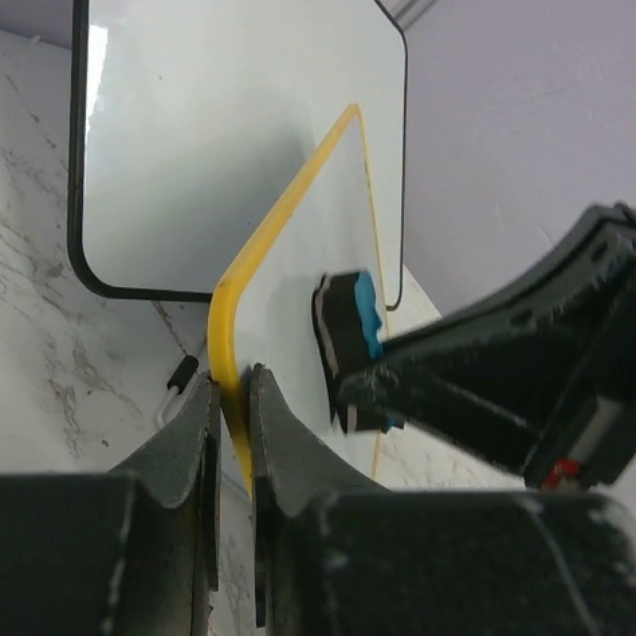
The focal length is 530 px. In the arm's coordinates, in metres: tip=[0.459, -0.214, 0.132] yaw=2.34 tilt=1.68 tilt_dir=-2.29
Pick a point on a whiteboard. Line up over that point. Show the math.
Whiteboard: pixel (207, 97)
Where the gripper would land: (52, 535)
Offset right in the image ~ -0.017 m (measured parallel to the ground, though from here the point appears right of the landing spot)
Offset up in the image ~ 0.211 m
Image right, in the arm's axes = (cos(yaw), sin(yaw)) = (cos(2.34), sin(2.34)) = (-0.696, 0.718)
Image up, in the arm's axes = (-sin(yaw), cos(yaw)) = (-0.718, -0.696)
Move = offset right * image right + offset up * image up = -0.017 * (-0.696, 0.718) + 0.211 * (-0.718, -0.696) = (-0.140, -0.159) m
Goal = tip + move = (0.459, -0.214) + (-0.140, -0.159) = (0.319, -0.373) m
Length of the move = sqrt((-0.140)**2 + (-0.159)**2) = 0.212 m
Lined up to begin with (within 0.02 m)? 0.212 >= 0.02, so no
